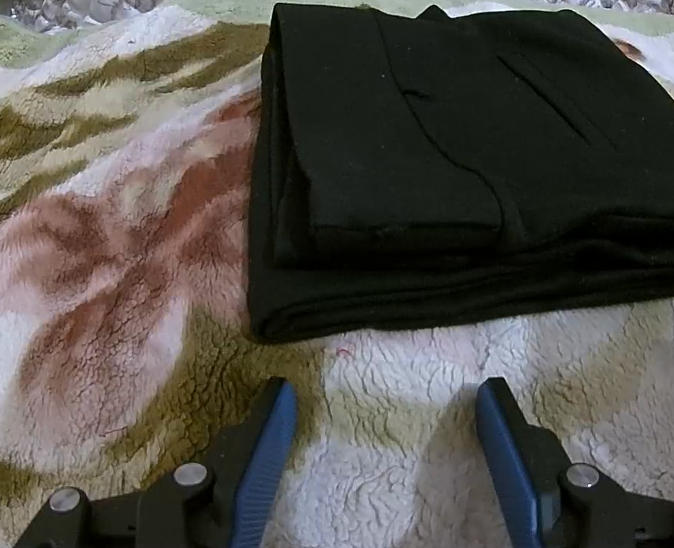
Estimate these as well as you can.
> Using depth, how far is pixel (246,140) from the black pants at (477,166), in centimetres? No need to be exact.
About 10 centimetres, straight-line.
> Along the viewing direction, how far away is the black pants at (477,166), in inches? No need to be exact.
5 inches from the camera.
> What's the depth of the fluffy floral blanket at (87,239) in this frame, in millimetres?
It's roughly 181 millimetres from the lens.
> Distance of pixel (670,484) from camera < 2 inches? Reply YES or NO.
NO
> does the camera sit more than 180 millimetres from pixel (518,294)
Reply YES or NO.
NO
